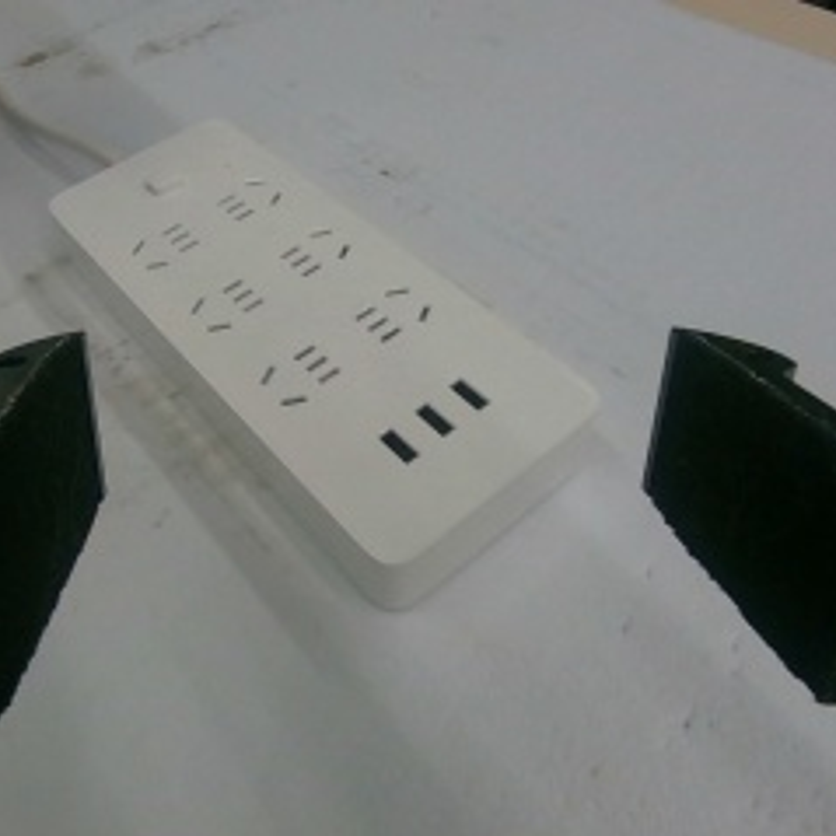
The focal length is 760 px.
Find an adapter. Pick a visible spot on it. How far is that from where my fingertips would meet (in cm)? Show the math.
Where the fingertips would meet: at (373, 463), depth ≈ 11.2 cm
Adapter: at (404, 418), depth ≈ 22.3 cm
Forward = object depth − fingertip depth = 22.3 − 11.2 = 11.1 cm
Right of the fingertips ≈ 1.8 cm
Down from the fingertips ≈ -0.7 cm
Distance = √(forward² + right² + down²) = √(11.1² + 1.8² + (-0.7)²) = 11.3 cm
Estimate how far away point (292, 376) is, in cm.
23.7
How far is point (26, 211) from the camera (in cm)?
35.6
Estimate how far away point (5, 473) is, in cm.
8.4
